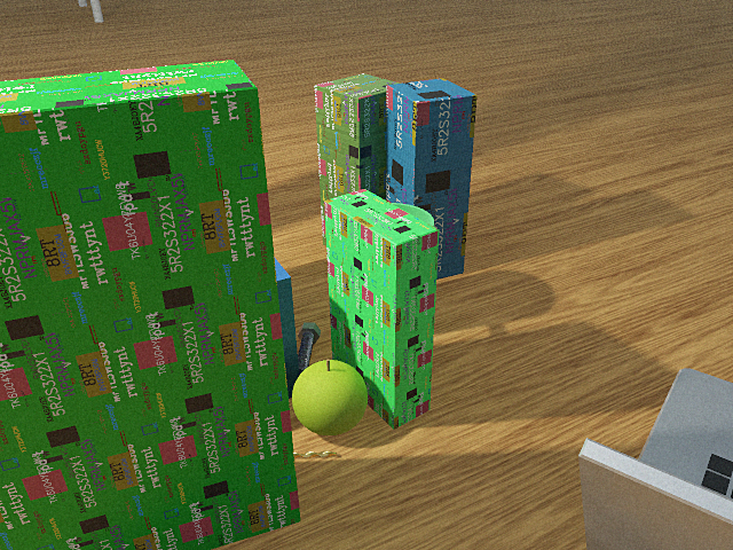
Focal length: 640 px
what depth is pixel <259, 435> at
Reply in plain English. Pixel <259, 435> has a depth from the camera of 397 millimetres.
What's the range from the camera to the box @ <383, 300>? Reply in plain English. The estimated depth of the box @ <383, 300> from the camera is 473 millimetres.
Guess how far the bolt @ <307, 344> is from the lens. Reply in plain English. Relative to the camera, the bolt @ <307, 344> sits at a depth of 600 millimetres.
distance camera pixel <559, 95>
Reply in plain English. Looking through the camera, pixel <559, 95> is about 1334 millimetres away.
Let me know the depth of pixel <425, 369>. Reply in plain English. Measured from the camera, pixel <425, 369> is 514 millimetres away.
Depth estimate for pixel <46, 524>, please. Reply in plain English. From where the picture was taken, pixel <46, 524> is about 372 millimetres away.
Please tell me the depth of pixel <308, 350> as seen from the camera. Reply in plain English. The distance between the lens and pixel <308, 350> is 594 millimetres.
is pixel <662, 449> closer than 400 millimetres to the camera no
